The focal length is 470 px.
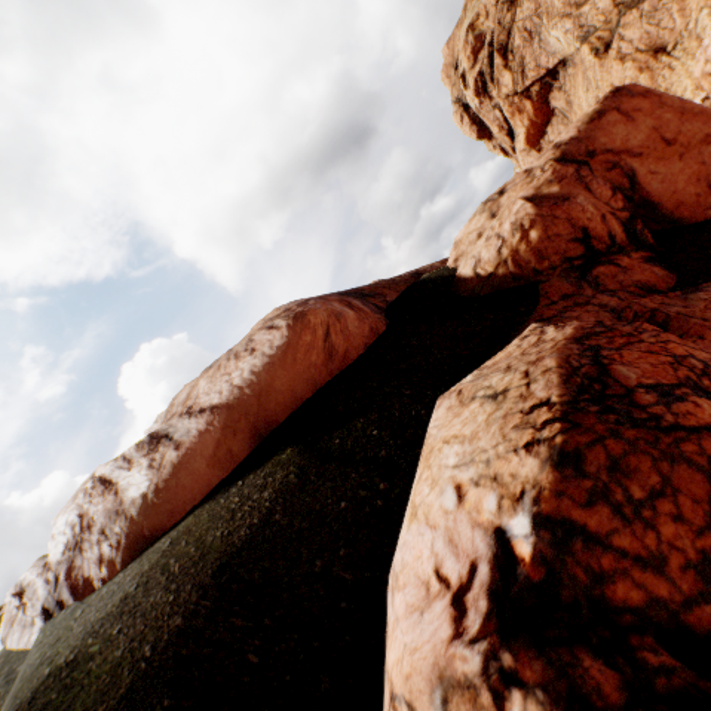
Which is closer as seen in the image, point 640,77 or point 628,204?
point 628,204

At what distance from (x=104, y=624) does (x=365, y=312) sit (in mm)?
5130

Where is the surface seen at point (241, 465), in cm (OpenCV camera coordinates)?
(-138, 136, 600)

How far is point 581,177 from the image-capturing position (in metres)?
7.11

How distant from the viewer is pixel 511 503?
9.00 feet

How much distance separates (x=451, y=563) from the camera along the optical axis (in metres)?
2.90

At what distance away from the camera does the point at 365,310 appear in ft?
25.8

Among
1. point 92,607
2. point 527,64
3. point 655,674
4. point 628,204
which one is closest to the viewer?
point 655,674

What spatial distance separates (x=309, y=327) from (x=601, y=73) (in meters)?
32.4

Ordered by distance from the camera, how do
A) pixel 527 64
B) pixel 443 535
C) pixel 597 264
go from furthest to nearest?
pixel 527 64 > pixel 597 264 > pixel 443 535

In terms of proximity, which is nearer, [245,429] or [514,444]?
[514,444]

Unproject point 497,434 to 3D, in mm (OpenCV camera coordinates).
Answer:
(1007, 552, 3235)

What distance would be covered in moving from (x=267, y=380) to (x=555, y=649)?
16.3ft

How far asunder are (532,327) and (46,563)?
6925mm

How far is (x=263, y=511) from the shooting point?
490cm

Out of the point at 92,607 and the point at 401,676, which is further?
the point at 92,607

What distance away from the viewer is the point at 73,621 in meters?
5.27

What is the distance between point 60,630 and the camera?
5.31 m

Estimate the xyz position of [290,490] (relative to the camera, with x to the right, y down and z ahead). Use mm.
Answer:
(-653, 1406, 4996)

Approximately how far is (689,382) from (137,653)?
4.85 m

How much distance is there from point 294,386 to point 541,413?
4096 mm

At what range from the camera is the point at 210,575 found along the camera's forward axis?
4504 mm

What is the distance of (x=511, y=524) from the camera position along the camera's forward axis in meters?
2.65
